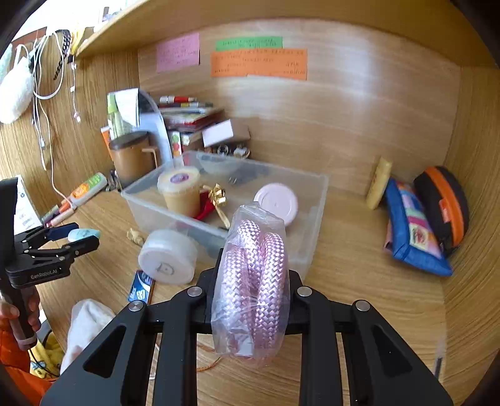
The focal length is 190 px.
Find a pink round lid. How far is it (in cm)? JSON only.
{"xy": [277, 198], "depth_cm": 25.2}
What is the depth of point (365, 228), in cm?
28.3
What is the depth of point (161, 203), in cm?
31.3
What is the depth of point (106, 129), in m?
0.372
